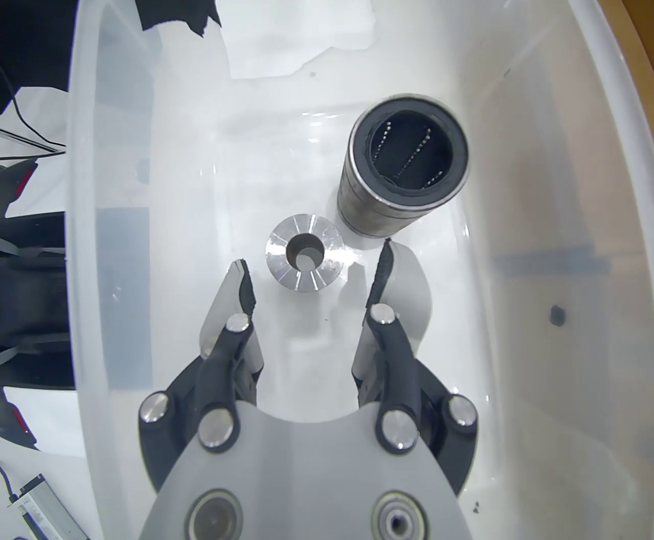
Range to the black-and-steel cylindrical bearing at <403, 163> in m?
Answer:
about 0.132 meters
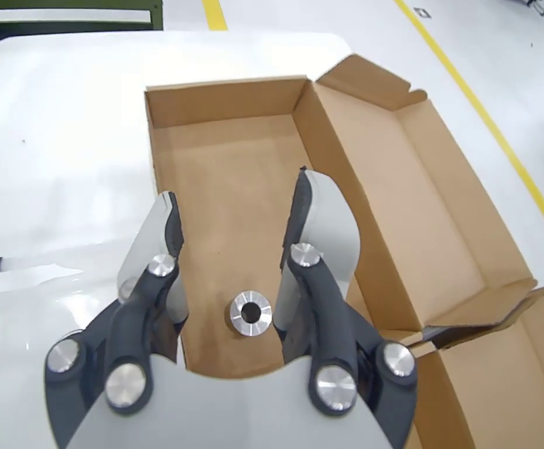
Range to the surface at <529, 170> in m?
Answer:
about 1.434 meters
